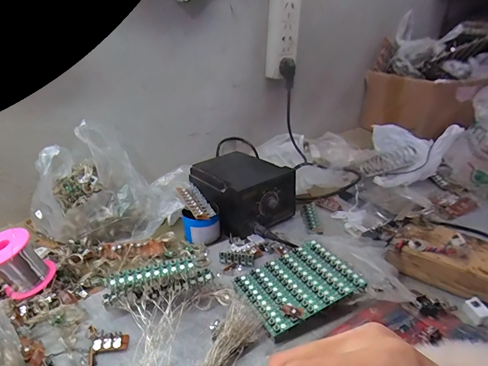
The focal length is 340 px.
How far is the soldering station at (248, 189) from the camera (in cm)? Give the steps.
Edges: (189, 179), (295, 179)
Real span ≈ 17.0 cm
Span in pixels = 295 - 189 = 106 px
Distance from the camera = focal length × real span / span in pixels = 340 × 17.0 / 106 = 54.5 cm
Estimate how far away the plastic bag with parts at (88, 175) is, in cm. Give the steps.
Edges: (31, 201), (159, 201)
Real span ≈ 19.0 cm
Span in pixels = 159 - 31 = 128 px
Distance from the camera = focal length × real span / span in pixels = 340 × 19.0 / 128 = 50.5 cm
